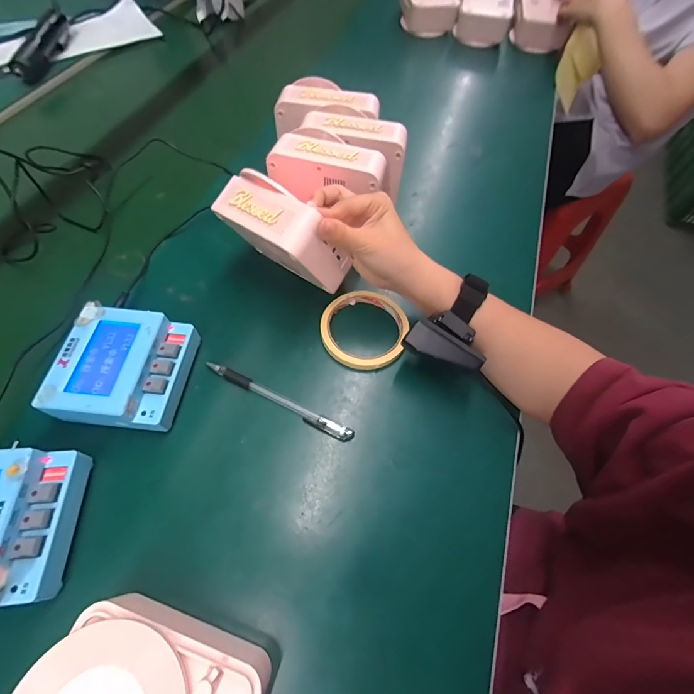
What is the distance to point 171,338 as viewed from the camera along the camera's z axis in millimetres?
338

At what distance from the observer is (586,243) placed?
123.0 centimetres

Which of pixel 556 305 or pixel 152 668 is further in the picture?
pixel 556 305

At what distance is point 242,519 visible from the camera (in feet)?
1.493

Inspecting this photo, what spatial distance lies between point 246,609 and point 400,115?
994 mm

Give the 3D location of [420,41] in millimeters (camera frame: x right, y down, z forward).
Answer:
(158, -653, 754)

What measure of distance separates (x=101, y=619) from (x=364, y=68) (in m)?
1.028

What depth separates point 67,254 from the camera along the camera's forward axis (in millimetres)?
448

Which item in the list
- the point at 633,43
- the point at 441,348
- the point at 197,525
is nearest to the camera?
the point at 441,348

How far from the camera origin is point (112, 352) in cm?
31.3

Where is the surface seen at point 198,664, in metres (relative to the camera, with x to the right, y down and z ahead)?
(-0.090, 0.192, 0.213)

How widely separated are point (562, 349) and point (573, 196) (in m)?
0.784

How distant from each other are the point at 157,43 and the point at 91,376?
81.3cm

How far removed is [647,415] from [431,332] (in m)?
0.163

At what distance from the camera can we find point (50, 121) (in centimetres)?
65.7

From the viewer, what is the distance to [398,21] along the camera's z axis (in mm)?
755

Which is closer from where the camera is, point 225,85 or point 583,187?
point 225,85

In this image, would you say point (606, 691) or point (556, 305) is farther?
point (556, 305)

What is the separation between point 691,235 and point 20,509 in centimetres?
215.2

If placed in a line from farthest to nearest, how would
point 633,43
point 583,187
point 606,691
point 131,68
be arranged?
point 583,187 → point 131,68 → point 633,43 → point 606,691

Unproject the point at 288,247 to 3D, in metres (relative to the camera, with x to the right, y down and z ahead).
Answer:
(-0.049, -0.083, 0.296)

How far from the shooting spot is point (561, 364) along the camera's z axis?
32.0 cm

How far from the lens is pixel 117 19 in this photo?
0.718 m
